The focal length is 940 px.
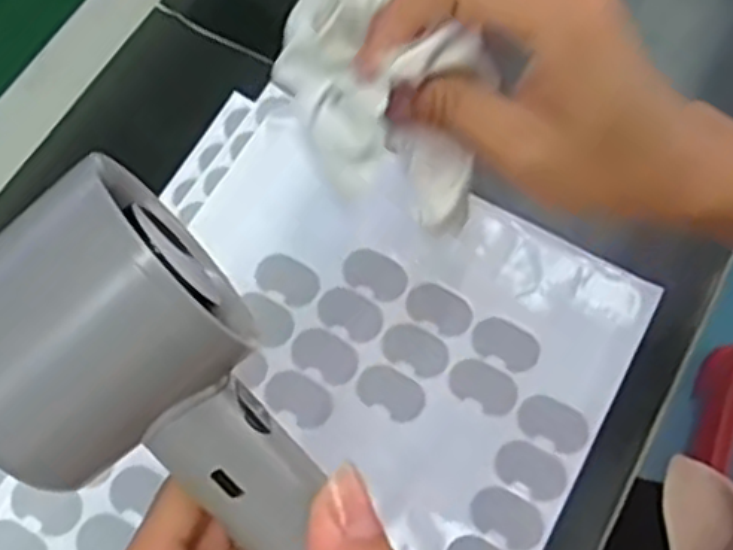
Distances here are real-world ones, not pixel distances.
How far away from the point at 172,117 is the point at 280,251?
3.68 inches

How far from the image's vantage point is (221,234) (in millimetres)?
425

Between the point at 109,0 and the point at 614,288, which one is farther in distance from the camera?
the point at 109,0

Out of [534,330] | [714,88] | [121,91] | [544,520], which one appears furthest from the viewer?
[714,88]

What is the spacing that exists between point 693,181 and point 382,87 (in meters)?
0.107

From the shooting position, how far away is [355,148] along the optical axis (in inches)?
11.31

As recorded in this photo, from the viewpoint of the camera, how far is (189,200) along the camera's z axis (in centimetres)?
43.4

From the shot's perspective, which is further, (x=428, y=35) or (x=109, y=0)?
(x=109, y=0)

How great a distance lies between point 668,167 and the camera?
0.998ft

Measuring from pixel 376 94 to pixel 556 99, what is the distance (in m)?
0.054

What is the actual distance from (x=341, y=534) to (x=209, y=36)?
336 millimetres

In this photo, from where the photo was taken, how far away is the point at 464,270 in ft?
1.375

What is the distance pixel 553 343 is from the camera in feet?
1.333

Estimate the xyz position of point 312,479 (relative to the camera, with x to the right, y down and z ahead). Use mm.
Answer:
(-13, 49, 222)

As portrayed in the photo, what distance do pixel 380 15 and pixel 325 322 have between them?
6.20 inches

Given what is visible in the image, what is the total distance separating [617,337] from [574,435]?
0.050m

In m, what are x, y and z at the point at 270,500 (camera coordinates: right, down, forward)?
(-0.022, 0.051, 0.212)

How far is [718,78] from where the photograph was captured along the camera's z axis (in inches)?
19.51

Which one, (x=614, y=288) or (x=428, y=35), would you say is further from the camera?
(x=614, y=288)

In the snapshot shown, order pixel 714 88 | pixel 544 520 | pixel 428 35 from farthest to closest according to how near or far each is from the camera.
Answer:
pixel 714 88, pixel 544 520, pixel 428 35

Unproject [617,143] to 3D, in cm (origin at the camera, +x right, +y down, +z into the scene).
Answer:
(7.8, -4.1, 29.6)

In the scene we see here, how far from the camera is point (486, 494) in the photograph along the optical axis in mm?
375

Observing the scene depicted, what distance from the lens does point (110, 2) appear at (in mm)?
478
